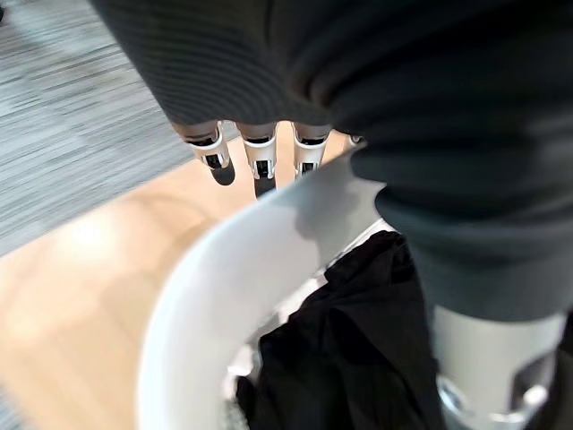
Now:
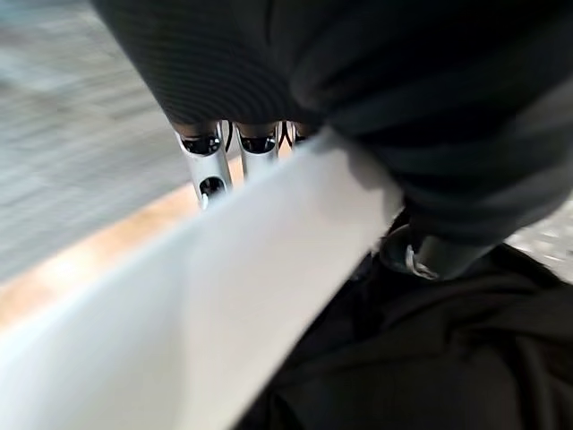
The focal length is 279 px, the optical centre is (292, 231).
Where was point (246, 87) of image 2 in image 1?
on the gripper
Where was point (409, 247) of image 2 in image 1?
on the gripper
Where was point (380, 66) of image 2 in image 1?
on the gripper
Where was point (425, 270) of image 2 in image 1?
on the gripper
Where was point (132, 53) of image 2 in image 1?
on the gripper
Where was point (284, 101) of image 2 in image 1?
on the gripper
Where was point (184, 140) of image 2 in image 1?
on the gripper
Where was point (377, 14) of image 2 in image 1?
on the gripper
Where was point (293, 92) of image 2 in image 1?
on the gripper
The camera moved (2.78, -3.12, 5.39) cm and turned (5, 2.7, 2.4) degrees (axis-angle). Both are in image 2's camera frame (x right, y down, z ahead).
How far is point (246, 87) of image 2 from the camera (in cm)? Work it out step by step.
Match in image 1: it moves with the camera, so can't triangulate
Estimated depth ≈ 7.1 cm
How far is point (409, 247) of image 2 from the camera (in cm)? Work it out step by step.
Match in image 1: it moves with the camera, so can't triangulate
Estimated depth ≈ 10.2 cm
